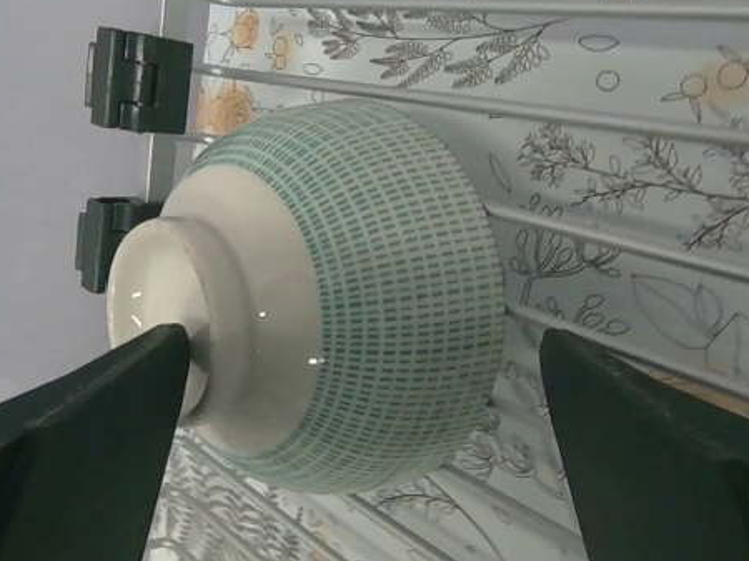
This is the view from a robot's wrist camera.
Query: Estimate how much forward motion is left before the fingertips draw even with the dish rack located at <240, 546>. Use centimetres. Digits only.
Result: 1
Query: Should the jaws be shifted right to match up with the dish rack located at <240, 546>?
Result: no
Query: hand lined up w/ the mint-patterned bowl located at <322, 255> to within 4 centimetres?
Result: yes
